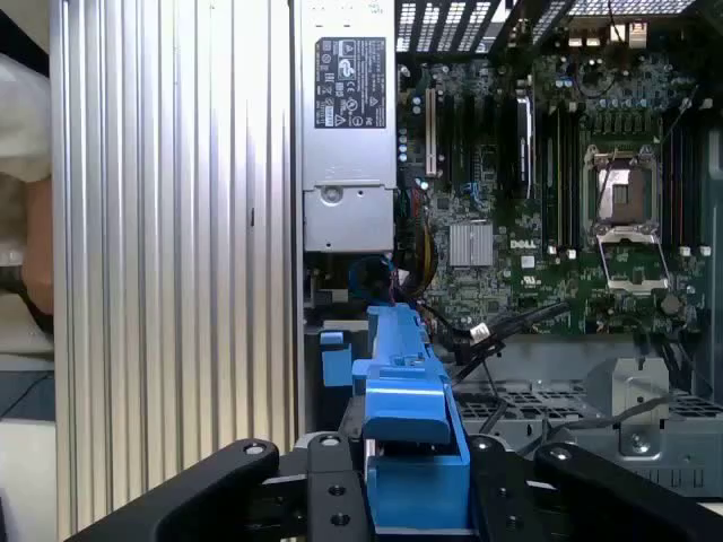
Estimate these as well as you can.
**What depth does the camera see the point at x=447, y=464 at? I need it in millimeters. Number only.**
105

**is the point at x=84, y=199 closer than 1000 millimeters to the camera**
yep

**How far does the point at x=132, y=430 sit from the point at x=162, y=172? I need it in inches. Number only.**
11.3

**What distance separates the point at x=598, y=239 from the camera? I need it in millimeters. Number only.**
447

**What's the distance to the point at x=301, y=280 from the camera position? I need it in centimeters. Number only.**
31.2

